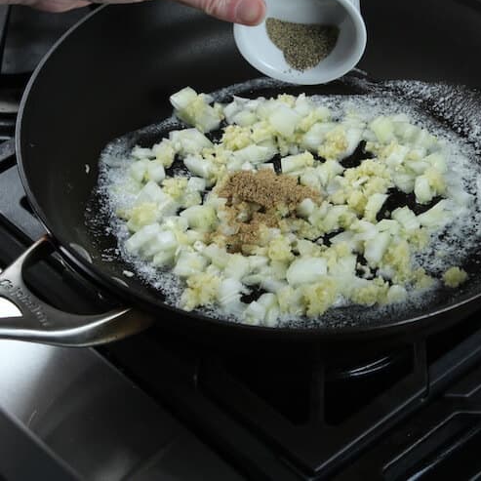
Planning a pinch grasp: is the ground spice pile seen at (260, 202) narrower than the 9.5 centimeters finger gap?
Answer: yes
What's the as-the-crow-flies distance from the white ramekin seen at (305, 5) to the ground black pepper seen at (302, 41)? Tell me briefly.
Answer: About 2.1 centimeters, straight-line.
Please, the length of the diced onion piece seen at (306, 270)? Tell me briefly.
Answer: It measures roughly 2.1 centimeters.
So how long's the ground black pepper? Tell me briefly.
Answer: My estimate is 3.8 centimeters.
